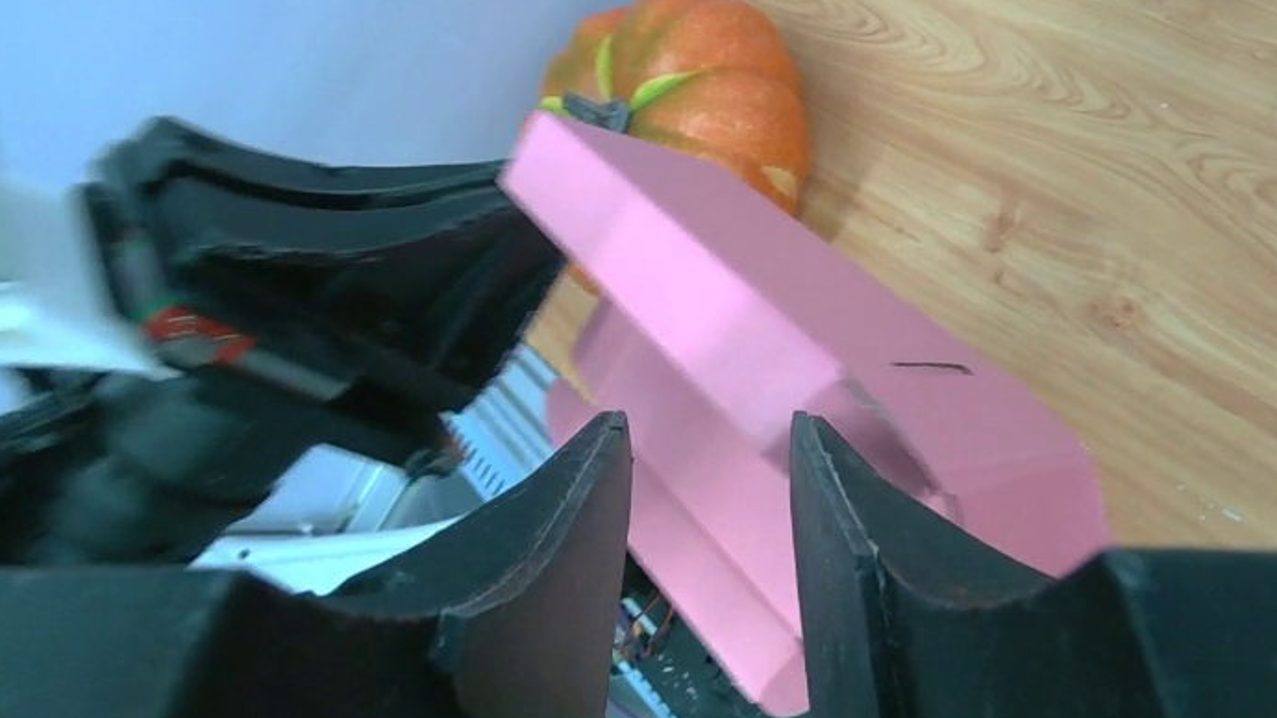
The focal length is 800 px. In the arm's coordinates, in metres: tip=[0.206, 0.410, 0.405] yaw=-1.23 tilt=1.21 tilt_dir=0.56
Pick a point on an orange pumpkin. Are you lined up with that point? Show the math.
Orange pumpkin: pixel (674, 73)
Where the gripper would land if it went straight down: (1035, 522)
Gap right in the image: about -0.162 m
Gap up in the image: about 0.278 m
Image right, in the arm's axes = (cos(yaw), sin(yaw)) = (cos(-1.23), sin(-1.23)) = (0.334, -0.942)
Image up, in the arm's axes = (-sin(yaw), cos(yaw)) = (0.942, 0.334)
Move = gap right * image right + gap up * image up = -0.162 * (0.334, -0.942) + 0.278 * (0.942, 0.334) = (0.208, 0.245) m
New position = tip + move = (0.206, 0.410) + (0.208, 0.245) = (0.414, 0.655) m
Length of the move = sqrt(0.208^2 + 0.245^2) = 0.321 m
Lined up (within 0.02 m)? 0.321 >= 0.02, so no
